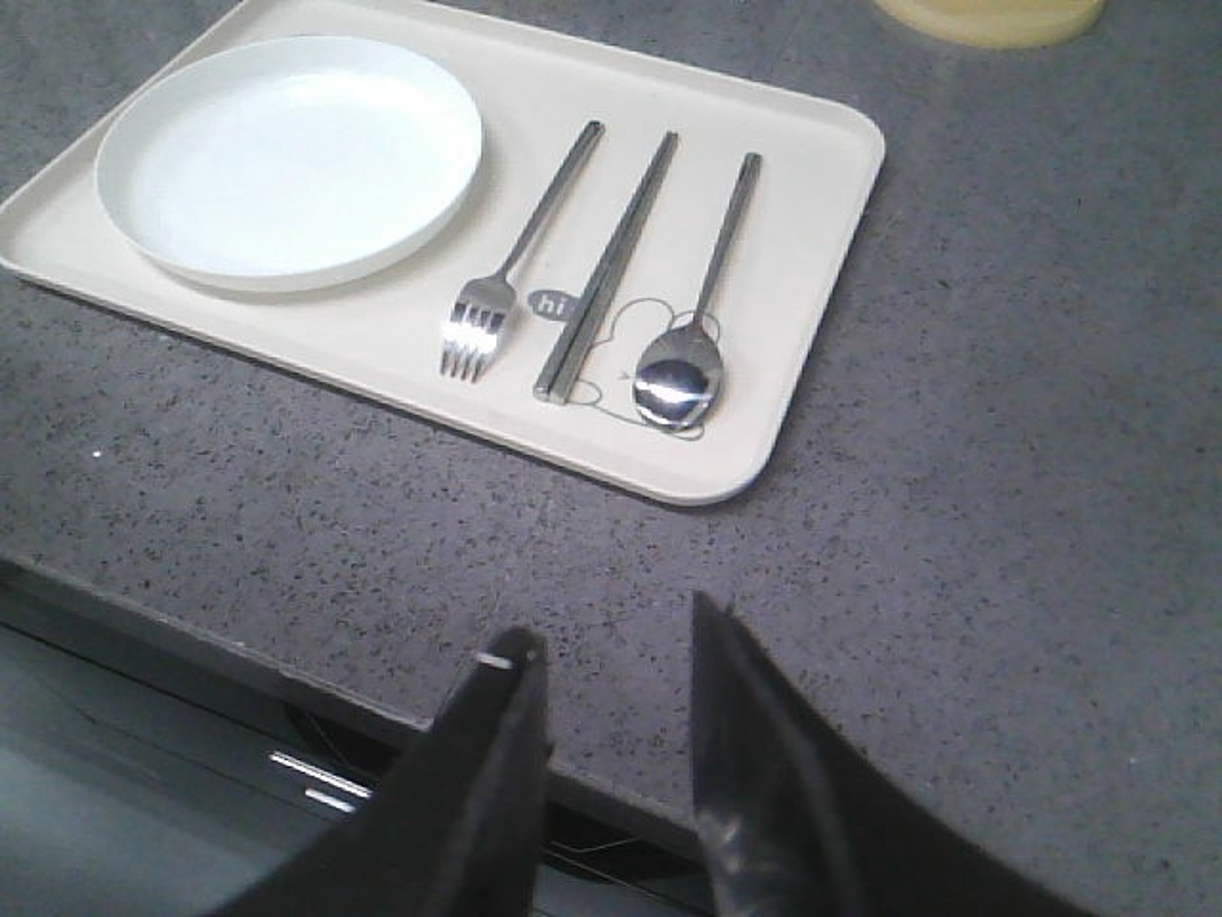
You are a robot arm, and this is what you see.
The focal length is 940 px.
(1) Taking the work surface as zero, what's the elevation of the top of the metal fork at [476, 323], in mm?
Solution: 17 millimetres
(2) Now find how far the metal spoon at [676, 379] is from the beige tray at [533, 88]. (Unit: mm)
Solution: 221 millimetres
